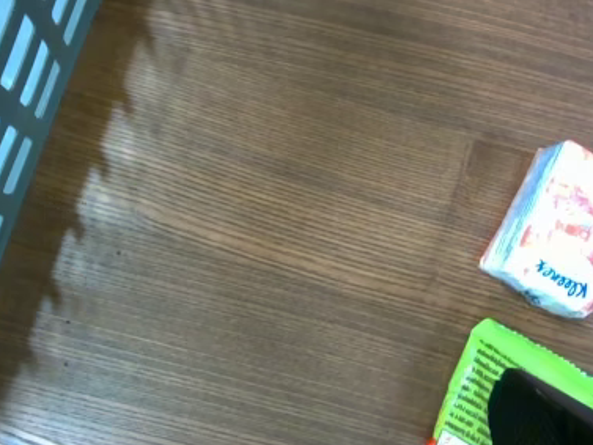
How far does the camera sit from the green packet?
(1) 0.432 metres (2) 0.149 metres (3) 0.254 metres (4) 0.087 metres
3
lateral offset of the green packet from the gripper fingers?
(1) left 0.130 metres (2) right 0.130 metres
2
